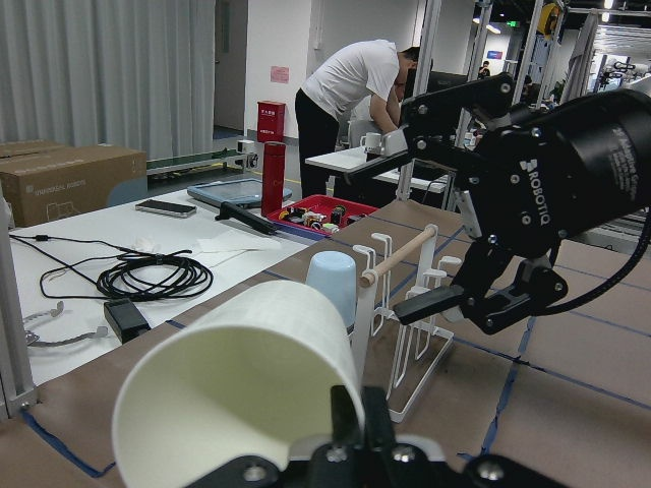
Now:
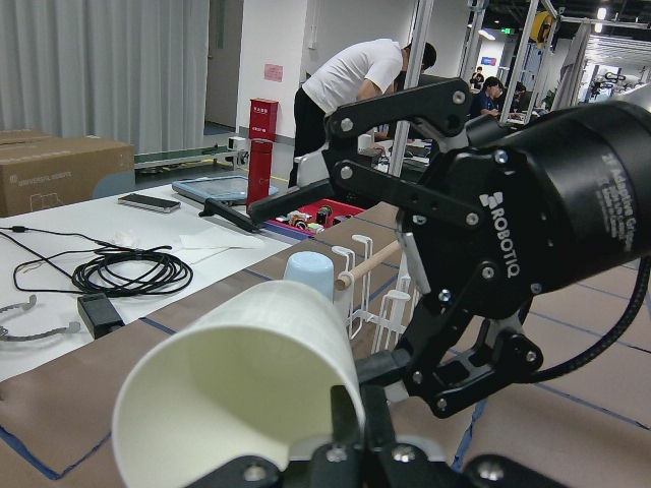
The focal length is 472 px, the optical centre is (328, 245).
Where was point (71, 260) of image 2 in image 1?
[95, 267]
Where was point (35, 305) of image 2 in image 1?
[62, 311]
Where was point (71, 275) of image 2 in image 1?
[96, 281]
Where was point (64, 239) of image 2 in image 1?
[86, 246]
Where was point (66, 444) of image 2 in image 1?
[105, 444]
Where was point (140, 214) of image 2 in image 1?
[158, 219]
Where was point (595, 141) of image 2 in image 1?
moved
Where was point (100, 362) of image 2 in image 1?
[131, 364]
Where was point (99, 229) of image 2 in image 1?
[119, 235]
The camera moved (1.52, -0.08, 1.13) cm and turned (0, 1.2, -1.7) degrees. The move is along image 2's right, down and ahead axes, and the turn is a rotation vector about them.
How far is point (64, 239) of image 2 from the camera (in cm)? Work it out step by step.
Match in image 1: (86, 246)
Lens distortion: small
Corrected for the turn = (86, 246) rotated by (0, -1.2, 1.7) degrees = (73, 239)
Parallax in x = 73 - 64 = 9 px, too small to triangulate
Estimated depth: about 108.9 cm
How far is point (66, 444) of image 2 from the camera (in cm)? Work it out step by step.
Match in image 1: (105, 444)
Lens distortion: small
Corrected for the turn = (105, 444) rotated by (0, -1.2, 1.7) degrees = (87, 439)
Parallax in x = 87 - 66 = 21 px
Pixels from centre = 87 - 328 = -241 px
Depth = (focal length * move right - pixels from centre * move ahead) / parallax = (472 * 1.52 - (-241) * 1.13) / 21 = (717.44 - (-272.33)) / 21 = 989.77 / 21 = 47.1 cm
